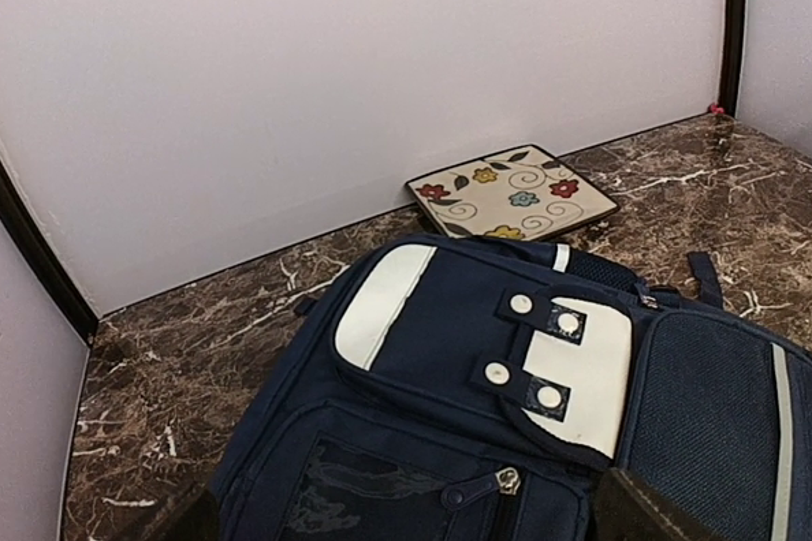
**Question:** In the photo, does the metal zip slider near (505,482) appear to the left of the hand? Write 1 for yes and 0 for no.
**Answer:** 0

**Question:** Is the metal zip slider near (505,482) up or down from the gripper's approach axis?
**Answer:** down

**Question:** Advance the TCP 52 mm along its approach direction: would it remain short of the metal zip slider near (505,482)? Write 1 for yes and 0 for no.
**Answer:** 1

